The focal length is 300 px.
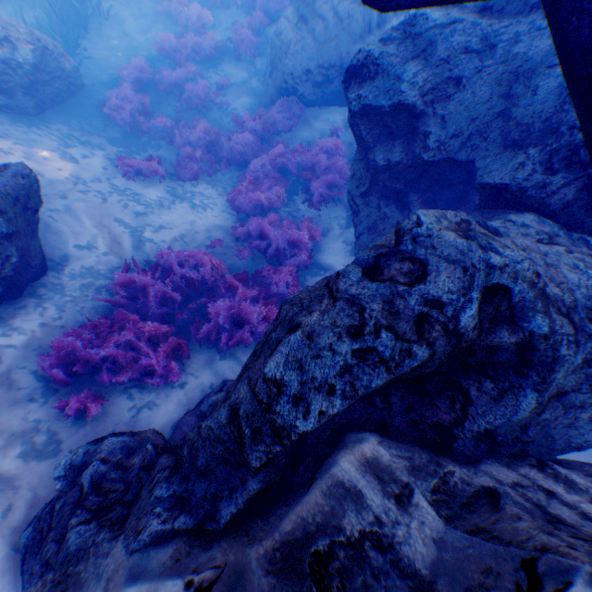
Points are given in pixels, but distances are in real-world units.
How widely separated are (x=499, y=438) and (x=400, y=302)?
144cm

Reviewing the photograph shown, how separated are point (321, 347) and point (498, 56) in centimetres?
503

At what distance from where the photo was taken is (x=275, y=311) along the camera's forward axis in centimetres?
564

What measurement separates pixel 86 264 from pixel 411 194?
21.1 ft

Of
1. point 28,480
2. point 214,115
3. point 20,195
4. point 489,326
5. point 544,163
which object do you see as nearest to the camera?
point 489,326

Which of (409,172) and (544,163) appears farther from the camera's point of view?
(409,172)

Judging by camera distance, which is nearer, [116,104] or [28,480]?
[28,480]

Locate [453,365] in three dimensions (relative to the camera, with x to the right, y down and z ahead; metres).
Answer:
(1.31, 0.58, 2.45)

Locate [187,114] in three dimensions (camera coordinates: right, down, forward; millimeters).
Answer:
(-3930, -6572, 10703)

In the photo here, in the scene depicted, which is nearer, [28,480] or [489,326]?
[489,326]

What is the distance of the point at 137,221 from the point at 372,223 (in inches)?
215

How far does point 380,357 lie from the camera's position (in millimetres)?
2025

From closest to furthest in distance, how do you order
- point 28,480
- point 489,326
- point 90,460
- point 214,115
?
point 489,326 < point 90,460 < point 28,480 < point 214,115

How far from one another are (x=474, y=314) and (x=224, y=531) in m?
2.45

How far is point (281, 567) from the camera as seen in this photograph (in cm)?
154

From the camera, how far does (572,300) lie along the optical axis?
243 centimetres

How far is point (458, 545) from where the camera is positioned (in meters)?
1.72

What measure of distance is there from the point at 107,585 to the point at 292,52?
11.4 meters

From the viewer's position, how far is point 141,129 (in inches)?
387

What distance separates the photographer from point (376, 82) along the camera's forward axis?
182 inches

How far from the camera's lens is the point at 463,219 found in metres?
2.98

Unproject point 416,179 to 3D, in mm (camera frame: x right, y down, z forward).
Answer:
(2114, -2033, 5184)

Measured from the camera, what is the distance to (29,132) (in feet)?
26.1
